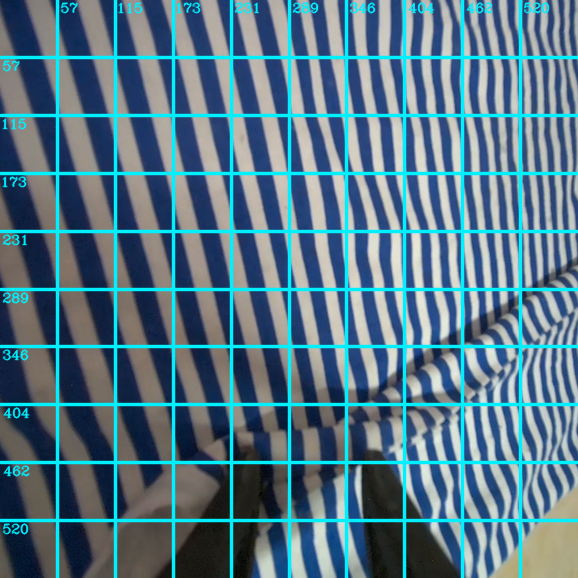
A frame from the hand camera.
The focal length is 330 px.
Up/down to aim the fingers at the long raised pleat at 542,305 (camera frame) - Up
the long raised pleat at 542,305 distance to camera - 15.2 centimetres
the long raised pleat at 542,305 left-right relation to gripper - Right
